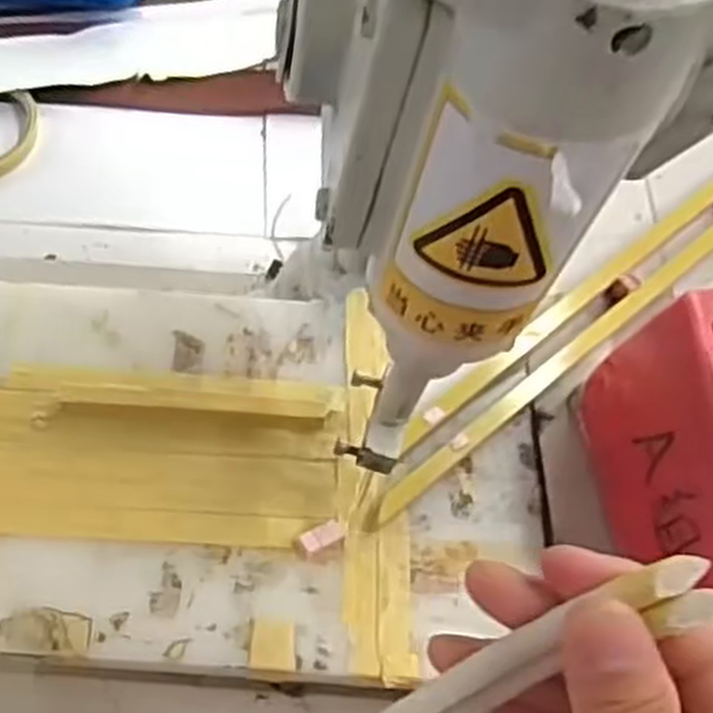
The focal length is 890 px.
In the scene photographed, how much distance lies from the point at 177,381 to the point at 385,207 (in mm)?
193

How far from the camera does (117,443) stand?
419 millimetres

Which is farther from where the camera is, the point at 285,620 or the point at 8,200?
the point at 8,200

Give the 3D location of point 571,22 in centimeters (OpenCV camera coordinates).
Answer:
(4.2, -6.7, 21.0)

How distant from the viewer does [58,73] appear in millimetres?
601

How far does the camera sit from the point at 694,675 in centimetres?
23.1

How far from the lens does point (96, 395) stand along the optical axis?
42.9cm

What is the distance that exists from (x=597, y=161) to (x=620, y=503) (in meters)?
0.237

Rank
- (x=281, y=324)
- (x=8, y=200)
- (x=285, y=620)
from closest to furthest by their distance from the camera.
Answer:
(x=285, y=620), (x=281, y=324), (x=8, y=200)

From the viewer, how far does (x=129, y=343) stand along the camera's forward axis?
0.455 m

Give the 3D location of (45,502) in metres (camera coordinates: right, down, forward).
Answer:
(-0.147, 0.069, 0.399)

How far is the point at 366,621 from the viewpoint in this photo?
40.1 centimetres

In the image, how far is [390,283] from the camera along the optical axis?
0.305 m

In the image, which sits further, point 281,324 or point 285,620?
point 281,324

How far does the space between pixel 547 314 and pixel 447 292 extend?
22.6 centimetres

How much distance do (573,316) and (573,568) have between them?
0.280 meters

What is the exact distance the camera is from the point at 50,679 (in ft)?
1.342

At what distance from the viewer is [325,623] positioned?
39.6cm

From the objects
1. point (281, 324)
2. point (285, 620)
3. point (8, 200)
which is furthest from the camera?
point (8, 200)

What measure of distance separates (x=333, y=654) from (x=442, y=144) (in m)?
0.234

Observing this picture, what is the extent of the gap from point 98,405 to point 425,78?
247 millimetres

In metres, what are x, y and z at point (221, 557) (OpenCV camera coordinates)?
(-0.063, 0.094, 0.403)

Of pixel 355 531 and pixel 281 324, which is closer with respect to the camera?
pixel 355 531
